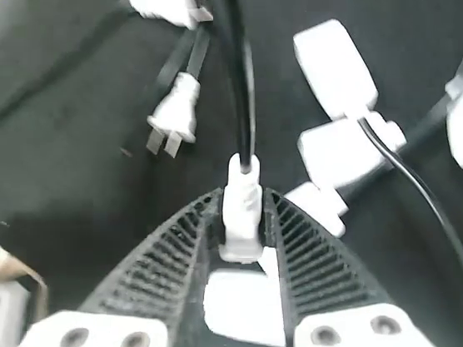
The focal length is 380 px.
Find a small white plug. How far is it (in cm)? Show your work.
Location: (243, 191)
Edge pixels: (223, 207), (262, 210)
Size in pixels = √((262 - 223)² + (210 - 207)²) = 39 px
Actual size ≈ 1.3 cm
Distance = focal length × actual size / size in pixels = 380 × 1.3 / 39 = 12.7 cm
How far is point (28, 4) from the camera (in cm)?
27.1
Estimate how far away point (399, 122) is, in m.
0.234
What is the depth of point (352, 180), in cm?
22.1
